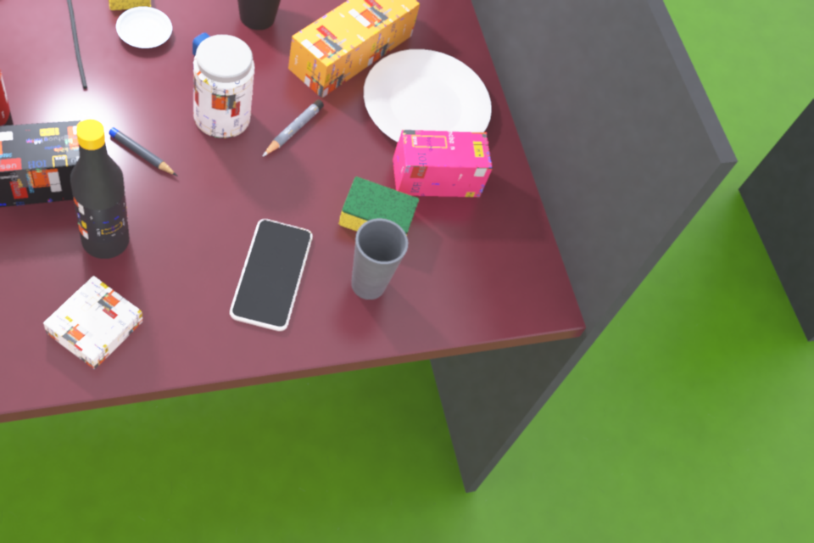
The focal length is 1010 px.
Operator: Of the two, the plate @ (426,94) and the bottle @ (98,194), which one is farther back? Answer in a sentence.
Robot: The plate sits farther back.
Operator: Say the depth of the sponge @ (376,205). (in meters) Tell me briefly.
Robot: 1.35 metres.
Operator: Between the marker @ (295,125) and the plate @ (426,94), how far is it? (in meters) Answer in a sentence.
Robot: My estimate is 0.21 metres.
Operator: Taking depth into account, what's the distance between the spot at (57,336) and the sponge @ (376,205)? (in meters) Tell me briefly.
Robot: ~0.44 metres
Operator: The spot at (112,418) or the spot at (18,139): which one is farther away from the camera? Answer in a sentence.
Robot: The more distant is the spot at (112,418).
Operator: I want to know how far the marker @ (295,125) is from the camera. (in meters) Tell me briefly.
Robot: 1.43 metres or so.
